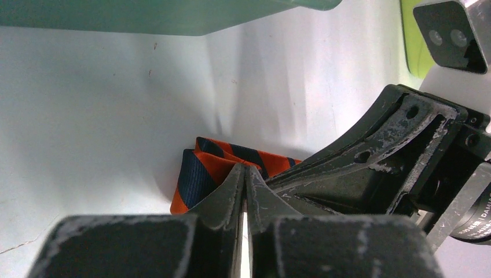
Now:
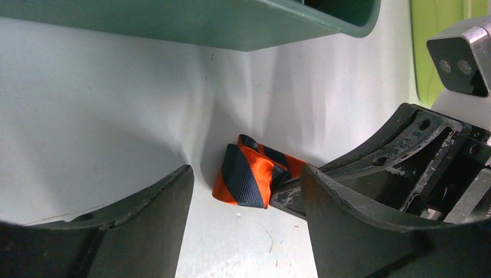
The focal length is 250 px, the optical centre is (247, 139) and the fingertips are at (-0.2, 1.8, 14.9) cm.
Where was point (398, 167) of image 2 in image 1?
[383, 163]
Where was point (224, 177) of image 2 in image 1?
[181, 190]
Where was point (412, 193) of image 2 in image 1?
[400, 192]
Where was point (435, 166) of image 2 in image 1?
[425, 161]
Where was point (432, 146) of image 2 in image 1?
[422, 138]
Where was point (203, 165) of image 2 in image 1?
[159, 175]
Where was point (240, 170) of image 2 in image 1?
[198, 180]
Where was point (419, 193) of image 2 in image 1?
[408, 192]
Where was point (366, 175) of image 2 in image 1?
[347, 173]
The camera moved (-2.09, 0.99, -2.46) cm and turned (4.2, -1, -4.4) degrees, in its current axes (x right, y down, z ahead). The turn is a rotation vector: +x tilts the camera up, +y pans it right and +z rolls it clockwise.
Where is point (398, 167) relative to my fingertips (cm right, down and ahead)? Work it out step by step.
In image 1: (383, 163)
Lens distortion: small
Corrected for the turn = (383, 163) rotated by (-4.2, 1, 4.4) degrees = (387, 193)
Shift in y = 193 - 167 = 26 px
Pixels from centre = 193 - 139 = 54 px
Depth = (focal length * move down - pixels from centre * move ahead) / shift = (250 * 0.99 - 54 * (-2.46)) / 26 = (247.5 - (-132.84)) / 26 = 380.34 / 26 = 14.6 cm
Right of the camera = (x - centre x) * depth / focal length = (398 - 247) * 14.6 / 250 = 8.8 cm
Down from the camera = (y - centre y) * depth / focal length = (167 - 139) * 14.6 / 250 = 1.6 cm
Offset = (right, down, depth) - fingertips = (8.8, 1.6, 14.6) - (-0.2, 1.8, 14.9) = (9.0, -0.2, -0.3) cm
Is that point where the fingertips would close? no
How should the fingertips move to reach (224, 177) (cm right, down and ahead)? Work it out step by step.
In image 1: (181, 190)
Lens distortion: small
Corrected for the turn = (181, 190) rotated by (-4.2, 1, 4.4) degrees = (180, 204)
Shift in x = 180 - 224 = -44 px
Pixels from centre = 180 - 247 = -67 px
Depth = (focal length * move right - pixels from centre * move ahead) / shift = (250 * (-2.09) - (-67) * (-2.46)) / (-44) = (-522.5 - 164.82) / (-44) = -687.32 / (-44) = 15.6 cm
Right of the camera = (x - centre x) * depth / focal length = (224 - 247) * 15.6 / 250 = -1.4 cm
Down from the camera = (y - centre y) * depth / focal length = (177 - 139) * 15.6 / 250 = 2.4 cm
Offset = (right, down, depth) - fingertips = (-1.4, 2.4, 15.6) - (-0.2, 1.8, 14.9) = (-1.2, 0.6, 0.7) cm
Is that point where the fingertips would close? yes
